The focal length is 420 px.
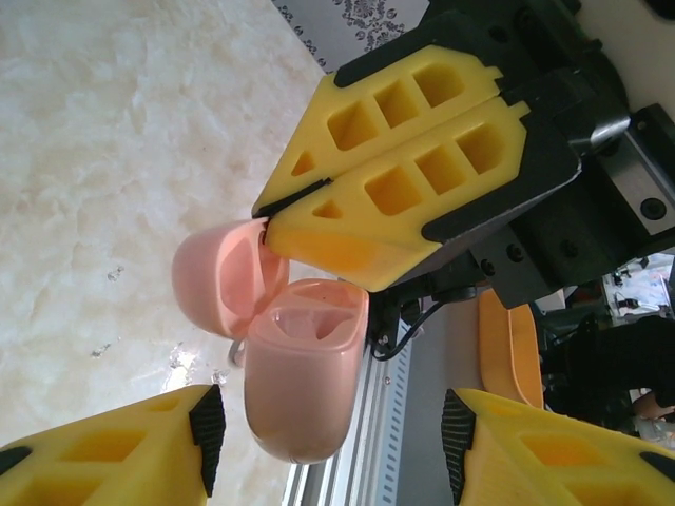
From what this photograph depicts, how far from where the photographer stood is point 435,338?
25.71 inches

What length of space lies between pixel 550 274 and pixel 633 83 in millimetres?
58

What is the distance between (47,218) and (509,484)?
11.67 inches

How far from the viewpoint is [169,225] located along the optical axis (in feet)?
1.094

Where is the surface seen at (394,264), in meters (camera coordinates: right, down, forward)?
(0.015, 0.002, 0.099)

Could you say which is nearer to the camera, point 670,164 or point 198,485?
point 198,485

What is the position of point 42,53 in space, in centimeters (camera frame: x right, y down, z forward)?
(-20.2, -14.3, 28.8)

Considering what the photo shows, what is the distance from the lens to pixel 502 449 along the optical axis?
0.063 m

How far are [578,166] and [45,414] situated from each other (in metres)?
0.285

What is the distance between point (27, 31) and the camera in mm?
285

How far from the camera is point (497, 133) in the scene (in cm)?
9.6

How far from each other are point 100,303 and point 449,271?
0.348m

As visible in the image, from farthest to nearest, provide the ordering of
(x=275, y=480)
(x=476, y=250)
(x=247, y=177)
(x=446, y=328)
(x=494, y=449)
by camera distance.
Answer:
(x=446, y=328)
(x=247, y=177)
(x=275, y=480)
(x=476, y=250)
(x=494, y=449)

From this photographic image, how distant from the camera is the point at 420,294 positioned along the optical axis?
524mm

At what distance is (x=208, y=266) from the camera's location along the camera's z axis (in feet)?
0.245

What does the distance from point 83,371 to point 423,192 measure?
0.254 m

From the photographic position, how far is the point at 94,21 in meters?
0.326

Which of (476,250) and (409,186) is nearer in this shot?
(409,186)

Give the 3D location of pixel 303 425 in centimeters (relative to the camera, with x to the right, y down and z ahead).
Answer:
(-0.6, 3.5, 8.5)

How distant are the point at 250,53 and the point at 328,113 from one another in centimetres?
43.5

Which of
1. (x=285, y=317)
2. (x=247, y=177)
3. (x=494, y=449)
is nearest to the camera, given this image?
(x=494, y=449)

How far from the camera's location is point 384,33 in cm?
62.0

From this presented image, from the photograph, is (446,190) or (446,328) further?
(446,328)
